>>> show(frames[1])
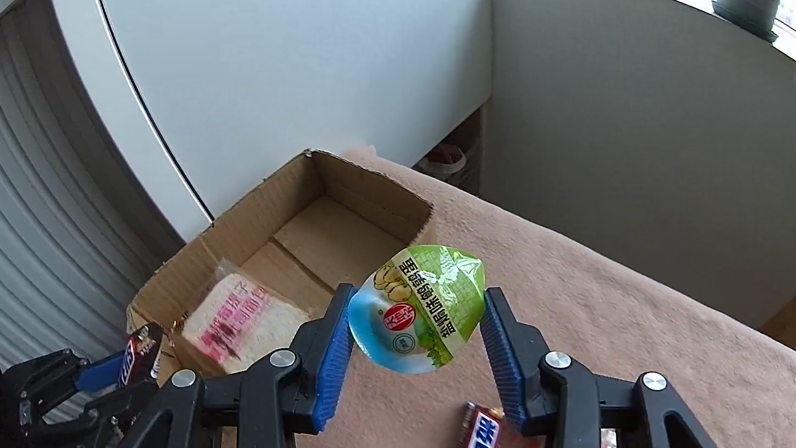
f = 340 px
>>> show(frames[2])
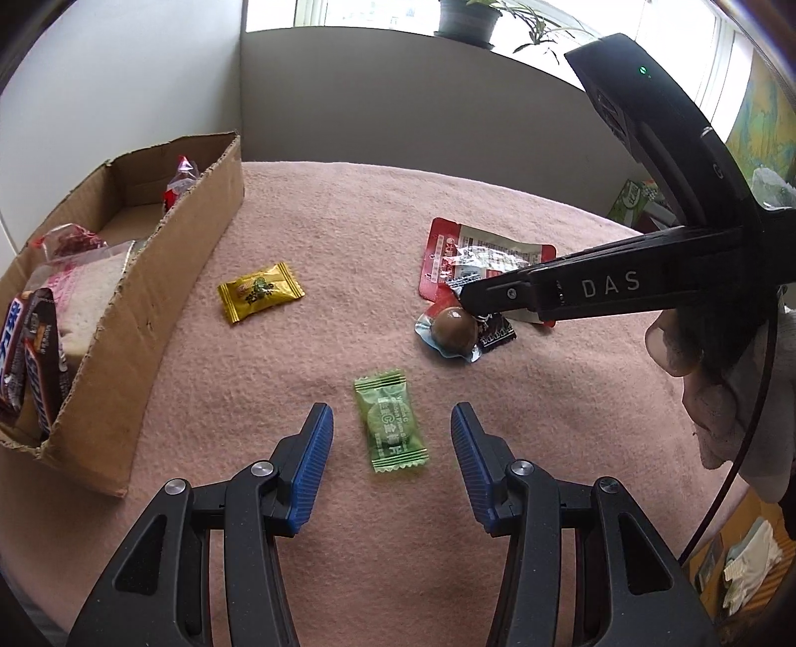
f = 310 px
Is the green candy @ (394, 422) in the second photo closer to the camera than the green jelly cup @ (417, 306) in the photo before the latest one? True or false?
False.
